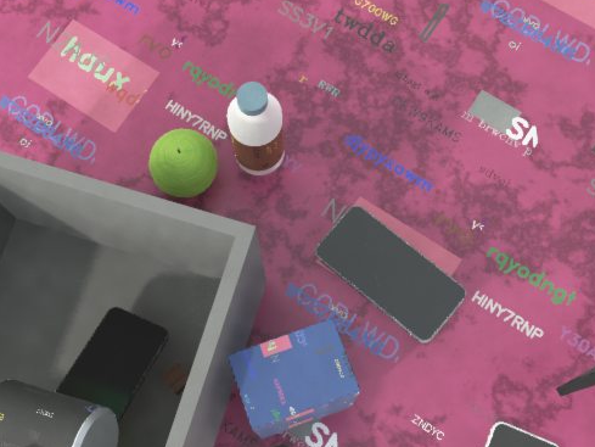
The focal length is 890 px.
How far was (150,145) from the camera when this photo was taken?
999 mm

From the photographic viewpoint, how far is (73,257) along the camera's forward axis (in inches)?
37.82

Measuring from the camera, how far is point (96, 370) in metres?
0.860

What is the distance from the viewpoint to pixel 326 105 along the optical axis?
101.0cm

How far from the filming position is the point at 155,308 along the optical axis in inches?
37.18

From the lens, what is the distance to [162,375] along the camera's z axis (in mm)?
902

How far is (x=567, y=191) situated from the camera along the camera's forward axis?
98.0 cm

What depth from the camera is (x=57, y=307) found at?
945 millimetres

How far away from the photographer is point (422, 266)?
0.950m
